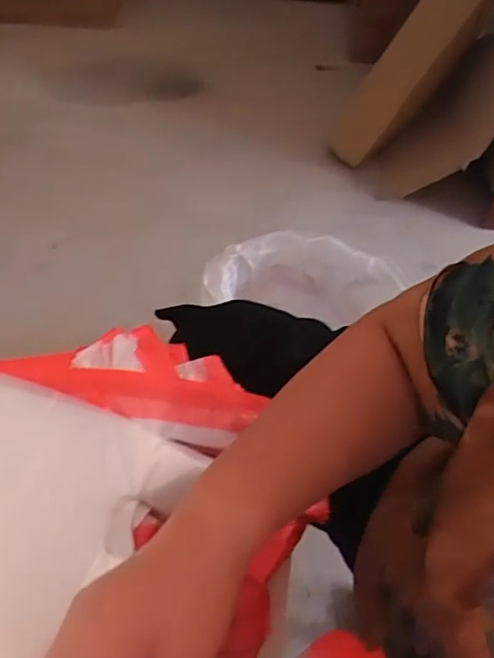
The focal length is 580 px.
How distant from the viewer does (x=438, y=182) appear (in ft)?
4.36

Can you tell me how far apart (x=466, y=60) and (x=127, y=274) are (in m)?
0.78

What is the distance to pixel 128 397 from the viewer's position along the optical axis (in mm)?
504

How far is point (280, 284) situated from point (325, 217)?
442 millimetres

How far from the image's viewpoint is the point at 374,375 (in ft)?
1.32

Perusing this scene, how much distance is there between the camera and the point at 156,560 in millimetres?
310

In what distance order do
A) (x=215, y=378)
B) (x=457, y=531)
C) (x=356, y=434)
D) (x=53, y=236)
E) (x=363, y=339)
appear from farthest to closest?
(x=53, y=236)
(x=215, y=378)
(x=363, y=339)
(x=356, y=434)
(x=457, y=531)

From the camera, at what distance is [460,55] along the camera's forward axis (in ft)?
3.99

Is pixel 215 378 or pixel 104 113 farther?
pixel 104 113

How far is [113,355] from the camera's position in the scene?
1.722ft

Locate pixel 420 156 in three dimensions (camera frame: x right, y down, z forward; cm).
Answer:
(38.3, -38.2, 132.2)

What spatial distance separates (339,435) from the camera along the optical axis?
38.5 cm

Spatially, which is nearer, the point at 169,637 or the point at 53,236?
the point at 169,637

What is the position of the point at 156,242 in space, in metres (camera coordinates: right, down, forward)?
(-0.191, -0.182, 1.215)

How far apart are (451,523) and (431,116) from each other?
44.06 inches

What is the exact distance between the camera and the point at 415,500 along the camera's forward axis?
0.53 metres

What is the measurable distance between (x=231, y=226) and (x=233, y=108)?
399 mm

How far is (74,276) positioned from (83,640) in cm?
93.7

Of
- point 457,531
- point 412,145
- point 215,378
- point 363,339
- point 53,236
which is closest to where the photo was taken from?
point 457,531

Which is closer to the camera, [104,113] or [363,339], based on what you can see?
[363,339]

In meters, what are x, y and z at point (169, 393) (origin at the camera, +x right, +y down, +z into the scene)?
(-0.071, 0.059, 0.525)

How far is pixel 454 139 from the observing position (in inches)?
49.44

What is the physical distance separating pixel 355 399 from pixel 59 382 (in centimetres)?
25.6
